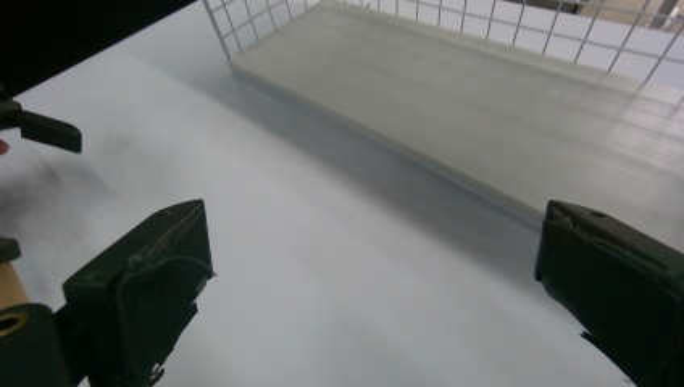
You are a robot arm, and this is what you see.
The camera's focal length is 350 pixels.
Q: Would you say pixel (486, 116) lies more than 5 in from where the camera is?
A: yep
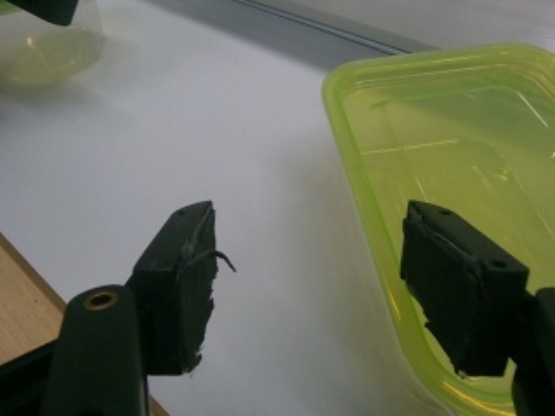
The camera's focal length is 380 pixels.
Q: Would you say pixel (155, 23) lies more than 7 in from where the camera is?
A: yep
